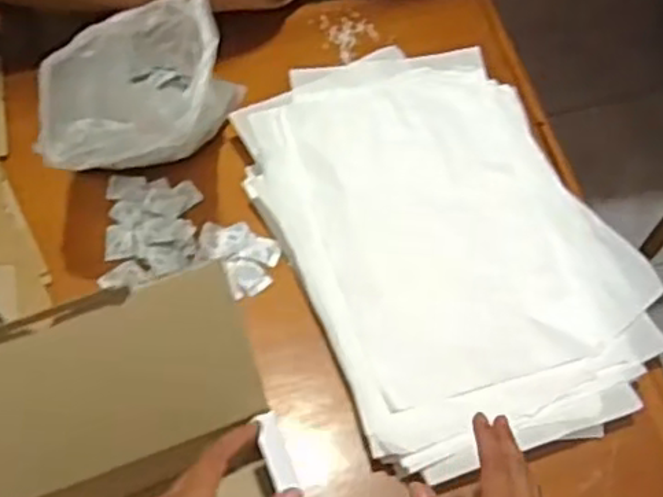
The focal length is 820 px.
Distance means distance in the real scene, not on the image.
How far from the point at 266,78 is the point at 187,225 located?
216mm

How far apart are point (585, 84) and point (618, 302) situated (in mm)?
1321

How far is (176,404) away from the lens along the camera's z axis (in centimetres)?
63.8

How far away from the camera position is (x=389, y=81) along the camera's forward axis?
0.905 metres

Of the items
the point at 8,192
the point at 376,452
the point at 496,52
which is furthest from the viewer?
the point at 496,52

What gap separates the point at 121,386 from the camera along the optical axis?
61.7 cm

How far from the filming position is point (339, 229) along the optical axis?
814 millimetres

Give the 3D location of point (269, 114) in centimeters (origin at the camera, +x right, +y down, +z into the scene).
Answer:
(-6.5, -13.7, 86.3)

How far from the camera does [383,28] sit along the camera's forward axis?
0.965 meters

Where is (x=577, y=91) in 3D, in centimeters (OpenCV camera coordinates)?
(58.3, -36.9, 202.1)

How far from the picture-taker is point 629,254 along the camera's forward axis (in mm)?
827

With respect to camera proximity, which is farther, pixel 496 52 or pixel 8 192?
pixel 496 52

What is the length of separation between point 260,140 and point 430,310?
9.70 inches

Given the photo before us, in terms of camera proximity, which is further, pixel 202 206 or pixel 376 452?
pixel 202 206

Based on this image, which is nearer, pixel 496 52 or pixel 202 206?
pixel 202 206

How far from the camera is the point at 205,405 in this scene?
645mm

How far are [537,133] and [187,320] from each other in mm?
476

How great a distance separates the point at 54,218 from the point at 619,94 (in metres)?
1.513

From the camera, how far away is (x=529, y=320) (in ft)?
2.608

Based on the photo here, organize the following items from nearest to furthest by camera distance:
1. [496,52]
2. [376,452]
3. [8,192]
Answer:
1. [376,452]
2. [8,192]
3. [496,52]

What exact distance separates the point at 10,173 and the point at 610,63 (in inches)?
60.16

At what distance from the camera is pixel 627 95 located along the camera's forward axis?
1.961 meters

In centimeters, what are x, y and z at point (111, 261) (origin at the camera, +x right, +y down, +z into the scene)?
(-22.3, 1.4, 82.1)
